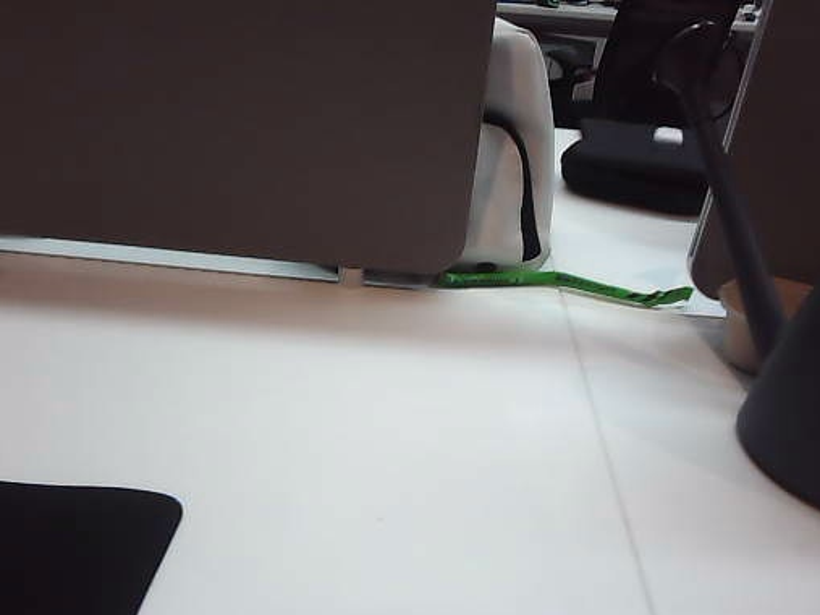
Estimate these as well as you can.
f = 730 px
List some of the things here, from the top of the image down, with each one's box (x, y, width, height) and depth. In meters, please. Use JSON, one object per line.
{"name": "black office chair", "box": [543, 0, 198, 126], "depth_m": 2.872}
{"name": "white bag", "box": [454, 19, 102, 251], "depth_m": 0.689}
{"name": "green strap", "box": [435, 270, 257, 38], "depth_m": 0.714}
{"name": "brown cup", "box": [718, 278, 94, 96], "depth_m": 0.599}

